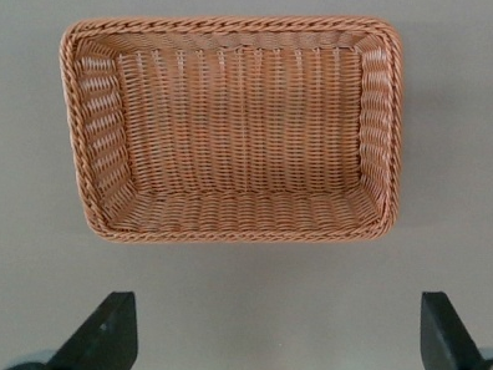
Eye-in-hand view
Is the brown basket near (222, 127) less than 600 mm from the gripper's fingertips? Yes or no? yes
